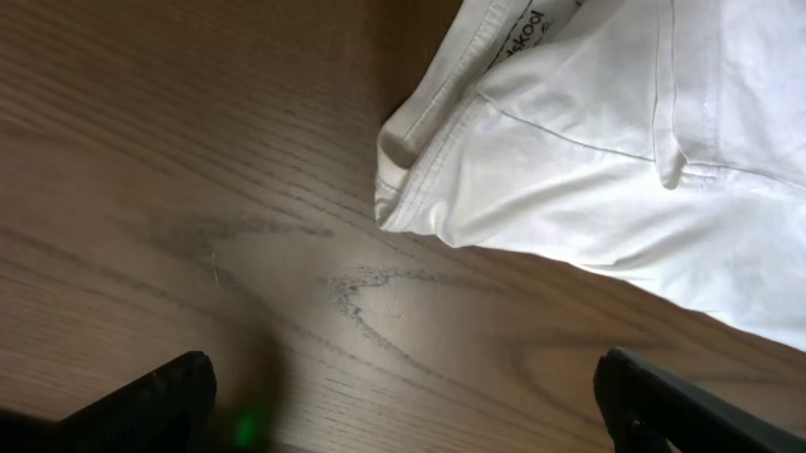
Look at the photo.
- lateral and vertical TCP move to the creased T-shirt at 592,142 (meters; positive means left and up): -0.087, 0.024
